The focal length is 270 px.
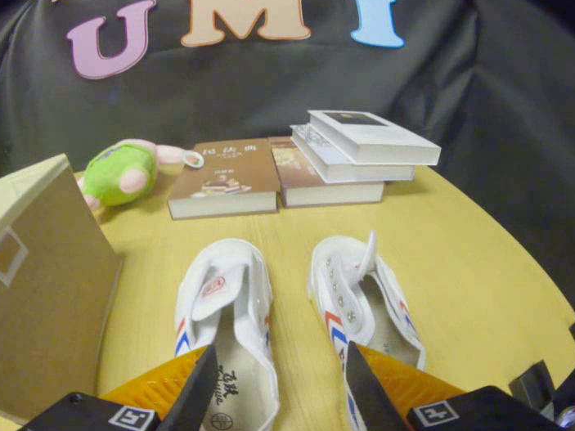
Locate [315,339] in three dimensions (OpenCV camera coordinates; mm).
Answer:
(27, 136, 231)

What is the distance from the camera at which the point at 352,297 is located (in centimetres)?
18.8

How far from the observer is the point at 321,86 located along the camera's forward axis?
753mm

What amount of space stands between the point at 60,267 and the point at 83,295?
49 millimetres

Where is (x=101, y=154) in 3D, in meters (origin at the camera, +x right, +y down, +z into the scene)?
(-0.323, -0.134, 0.377)

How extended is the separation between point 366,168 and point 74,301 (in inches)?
17.38

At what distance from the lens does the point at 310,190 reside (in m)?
0.420

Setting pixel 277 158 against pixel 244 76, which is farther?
pixel 244 76

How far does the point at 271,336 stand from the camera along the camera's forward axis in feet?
0.780

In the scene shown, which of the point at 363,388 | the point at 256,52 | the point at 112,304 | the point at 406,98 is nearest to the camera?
the point at 363,388

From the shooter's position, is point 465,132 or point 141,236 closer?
point 141,236

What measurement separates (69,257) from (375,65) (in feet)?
3.076

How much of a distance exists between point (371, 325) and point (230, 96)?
0.796m

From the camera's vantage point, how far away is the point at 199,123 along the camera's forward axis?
0.772 metres

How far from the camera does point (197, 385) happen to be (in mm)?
92

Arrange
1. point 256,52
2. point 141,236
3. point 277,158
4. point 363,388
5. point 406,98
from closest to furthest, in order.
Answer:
point 363,388
point 141,236
point 277,158
point 256,52
point 406,98

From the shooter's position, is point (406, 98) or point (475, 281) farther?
point (406, 98)

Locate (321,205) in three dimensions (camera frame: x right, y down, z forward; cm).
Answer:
(5.6, -1.9, 43.4)

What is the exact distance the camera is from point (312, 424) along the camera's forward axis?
155 millimetres

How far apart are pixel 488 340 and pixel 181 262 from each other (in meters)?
0.399

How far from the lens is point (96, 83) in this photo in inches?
22.34

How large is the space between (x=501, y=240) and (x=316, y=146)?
0.390 m

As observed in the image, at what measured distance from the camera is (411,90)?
76.5cm
